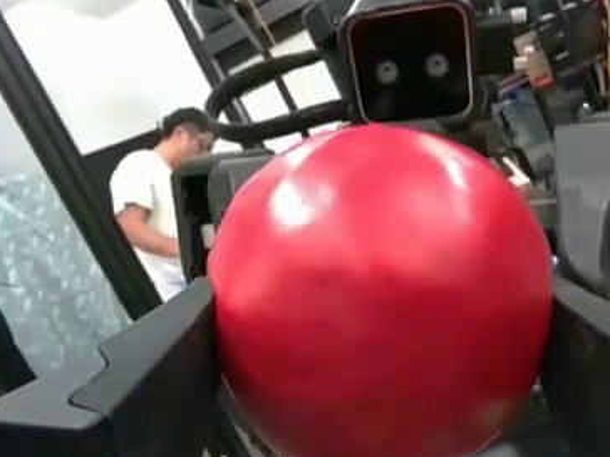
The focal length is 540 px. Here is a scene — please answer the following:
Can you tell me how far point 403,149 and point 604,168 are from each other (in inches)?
3.33

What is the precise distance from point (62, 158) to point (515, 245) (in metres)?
0.655

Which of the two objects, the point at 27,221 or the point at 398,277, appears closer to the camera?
the point at 398,277

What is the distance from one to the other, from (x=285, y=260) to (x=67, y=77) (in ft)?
13.515

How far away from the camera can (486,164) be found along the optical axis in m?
0.092

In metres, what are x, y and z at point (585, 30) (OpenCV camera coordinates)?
(2.045, -1.439, 3.789)

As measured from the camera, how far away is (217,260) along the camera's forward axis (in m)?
0.097

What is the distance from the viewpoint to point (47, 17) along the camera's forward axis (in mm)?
3701

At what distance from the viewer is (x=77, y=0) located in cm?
370.0

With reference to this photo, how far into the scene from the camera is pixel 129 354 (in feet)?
0.243

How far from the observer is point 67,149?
0.660 meters

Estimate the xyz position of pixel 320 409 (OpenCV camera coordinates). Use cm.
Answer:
(0.3, 2.8, 8.5)

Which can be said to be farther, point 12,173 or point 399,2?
point 12,173

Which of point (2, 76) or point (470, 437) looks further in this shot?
point (2, 76)

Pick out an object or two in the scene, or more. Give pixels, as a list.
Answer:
- person [156, 191]

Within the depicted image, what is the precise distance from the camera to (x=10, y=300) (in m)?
2.837

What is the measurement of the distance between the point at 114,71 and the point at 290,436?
13.103ft

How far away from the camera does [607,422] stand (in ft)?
0.256
